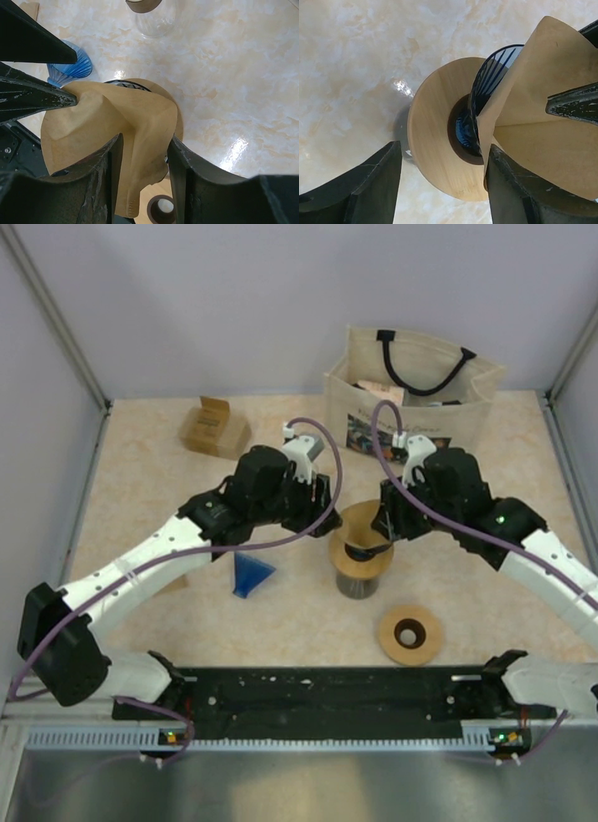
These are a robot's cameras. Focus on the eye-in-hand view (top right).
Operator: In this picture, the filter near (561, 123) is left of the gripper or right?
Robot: Right
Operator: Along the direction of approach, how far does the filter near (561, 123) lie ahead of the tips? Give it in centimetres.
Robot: 3.4 cm
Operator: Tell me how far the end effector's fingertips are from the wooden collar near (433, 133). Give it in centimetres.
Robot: 6.1 cm
